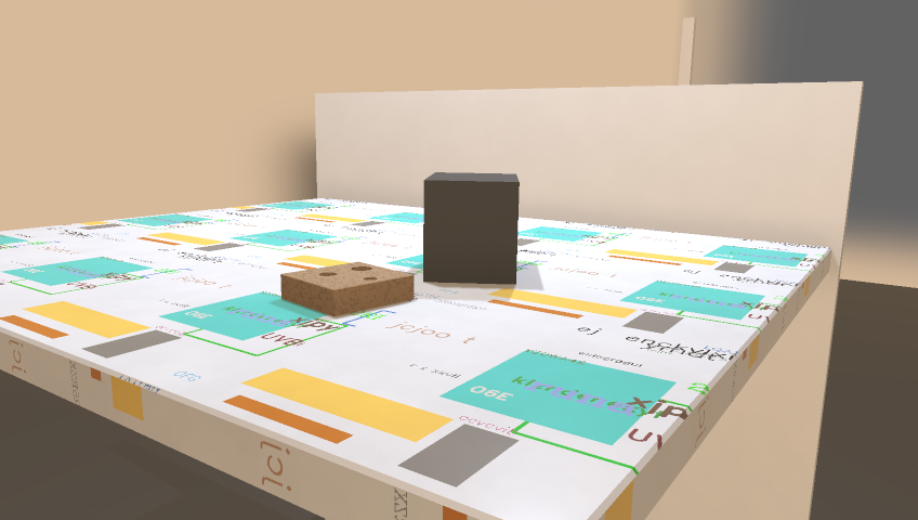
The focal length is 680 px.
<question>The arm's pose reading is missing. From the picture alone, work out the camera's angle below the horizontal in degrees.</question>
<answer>11 degrees</answer>
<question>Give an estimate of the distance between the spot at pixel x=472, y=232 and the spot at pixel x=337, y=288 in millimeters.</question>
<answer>143 mm</answer>
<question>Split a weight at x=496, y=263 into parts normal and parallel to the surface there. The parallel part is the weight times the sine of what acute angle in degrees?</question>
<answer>90 degrees</answer>
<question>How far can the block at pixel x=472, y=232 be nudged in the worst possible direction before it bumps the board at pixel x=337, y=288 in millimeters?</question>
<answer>45 mm</answer>
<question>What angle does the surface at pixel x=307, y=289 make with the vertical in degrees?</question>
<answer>0 degrees</answer>
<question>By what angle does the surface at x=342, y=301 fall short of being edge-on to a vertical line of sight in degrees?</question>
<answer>0 degrees</answer>
